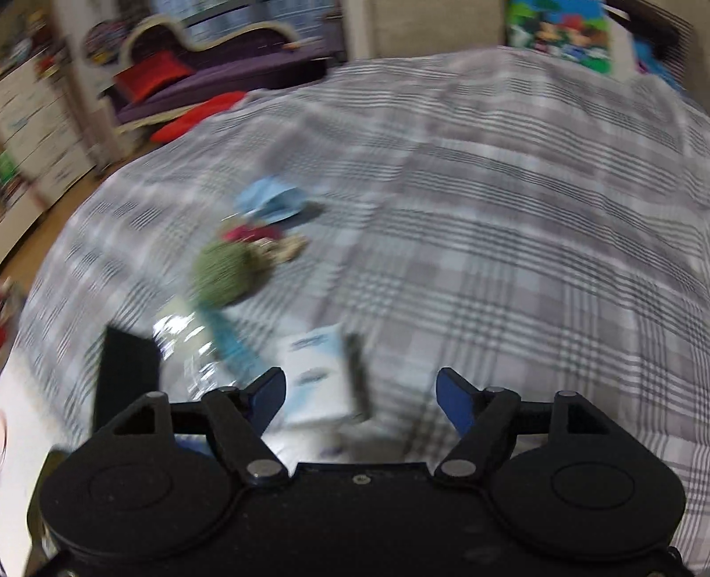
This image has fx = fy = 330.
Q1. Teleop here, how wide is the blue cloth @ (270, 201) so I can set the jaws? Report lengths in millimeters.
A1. 49 mm.

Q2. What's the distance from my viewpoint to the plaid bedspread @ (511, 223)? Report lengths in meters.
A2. 0.332 m.

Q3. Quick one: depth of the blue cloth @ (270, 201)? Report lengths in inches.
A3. 13.8 in.

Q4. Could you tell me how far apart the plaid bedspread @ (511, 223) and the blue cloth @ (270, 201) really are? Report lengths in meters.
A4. 0.266 m.

